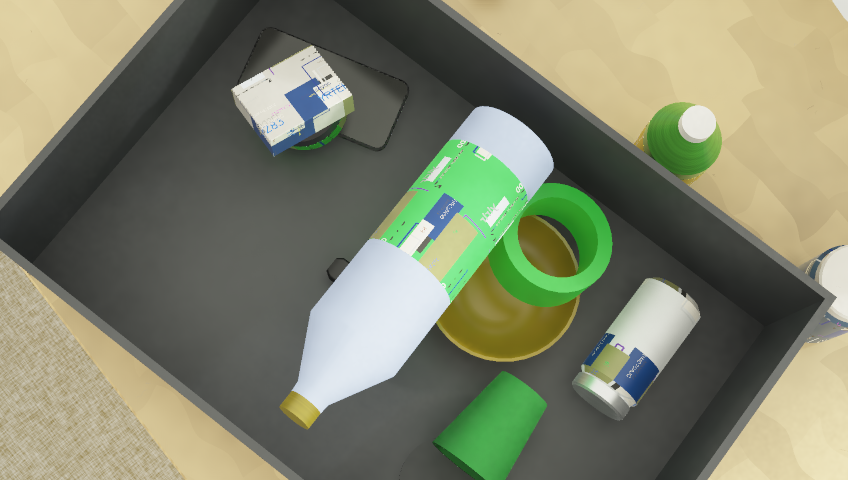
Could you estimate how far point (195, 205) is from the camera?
1301mm

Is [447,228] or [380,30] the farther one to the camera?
[380,30]

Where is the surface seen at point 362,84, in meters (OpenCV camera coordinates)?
(-0.060, -0.152, 1.326)

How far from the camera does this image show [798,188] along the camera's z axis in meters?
1.34

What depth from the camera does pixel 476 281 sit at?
1298mm

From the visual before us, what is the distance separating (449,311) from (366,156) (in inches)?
6.81

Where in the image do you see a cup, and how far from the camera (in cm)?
(492, 429), 120.1 cm

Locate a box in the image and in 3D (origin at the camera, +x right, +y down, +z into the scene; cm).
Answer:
(293, 100), at (-11.8, -12.6, 122.8)

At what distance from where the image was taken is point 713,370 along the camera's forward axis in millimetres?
1298

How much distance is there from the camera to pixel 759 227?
1.33 m

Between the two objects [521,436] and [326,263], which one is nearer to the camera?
[521,436]

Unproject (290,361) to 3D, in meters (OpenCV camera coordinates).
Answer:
(-0.125, 0.114, 1.276)

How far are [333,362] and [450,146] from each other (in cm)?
21.6

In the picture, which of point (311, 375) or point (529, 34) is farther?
point (529, 34)

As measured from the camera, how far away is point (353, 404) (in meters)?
1.27

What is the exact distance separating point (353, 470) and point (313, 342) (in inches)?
7.99

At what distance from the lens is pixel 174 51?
4.036ft

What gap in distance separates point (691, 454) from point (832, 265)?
0.678 feet

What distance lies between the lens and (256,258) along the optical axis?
1.29m
